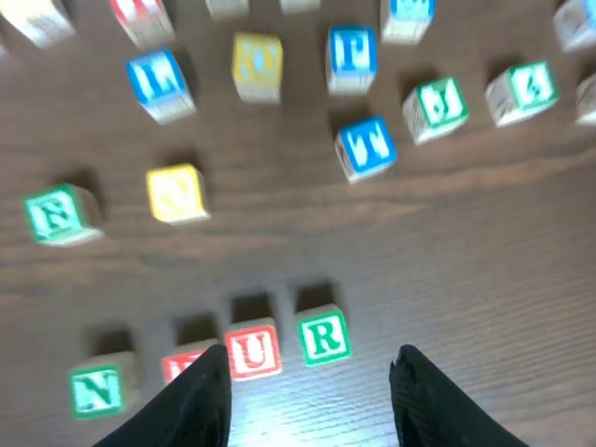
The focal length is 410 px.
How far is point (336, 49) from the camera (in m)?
0.268
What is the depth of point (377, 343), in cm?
28.7
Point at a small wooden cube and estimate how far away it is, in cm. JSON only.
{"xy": [64, 218], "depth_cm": 24.9}
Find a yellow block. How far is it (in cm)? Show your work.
Pixel: (257, 48)
Edge pixels: (255, 84), (259, 35)
Span in pixels = √((259 − 255)² + (84 − 35)²) = 49 px
Physical span ≈ 3.3 cm
Depth = focal length × physical span ÷ span in pixels = 410 × 3.3 ÷ 49 = 27.6 cm
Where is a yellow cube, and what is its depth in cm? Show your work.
Pixel: (173, 182)
Edge pixels: (172, 167), (182, 220)
Span in pixels = √((182 − 172)² + (220 − 167)²) = 54 px
Physical span ≈ 3.4 cm
Depth = focal length × physical span ÷ span in pixels = 410 × 3.4 ÷ 54 = 25.8 cm
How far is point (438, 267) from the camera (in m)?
0.293
